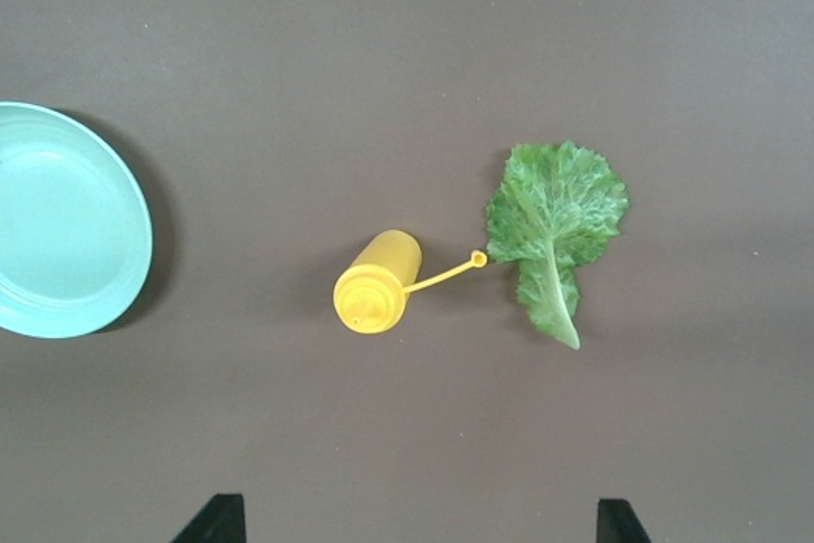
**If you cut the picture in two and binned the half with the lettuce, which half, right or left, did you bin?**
right

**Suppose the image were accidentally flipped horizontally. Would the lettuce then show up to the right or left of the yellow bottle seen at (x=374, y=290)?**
left

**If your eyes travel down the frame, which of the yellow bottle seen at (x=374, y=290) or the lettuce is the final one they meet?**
the yellow bottle

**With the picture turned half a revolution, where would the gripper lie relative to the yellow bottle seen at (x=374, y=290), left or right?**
left

